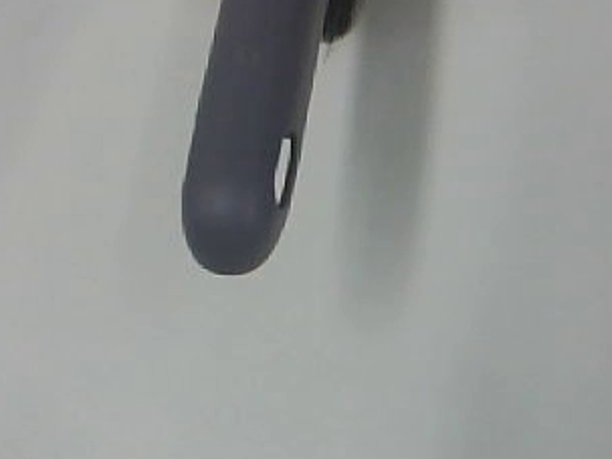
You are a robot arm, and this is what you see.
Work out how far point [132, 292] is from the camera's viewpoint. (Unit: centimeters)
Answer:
39.5 centimeters
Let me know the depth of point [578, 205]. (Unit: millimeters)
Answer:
396 millimeters
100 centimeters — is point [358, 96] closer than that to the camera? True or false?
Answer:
True
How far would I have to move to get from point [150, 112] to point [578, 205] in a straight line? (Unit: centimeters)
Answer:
17.5 centimeters
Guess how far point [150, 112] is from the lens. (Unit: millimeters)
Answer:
417 millimeters
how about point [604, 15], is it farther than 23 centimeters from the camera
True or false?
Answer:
True
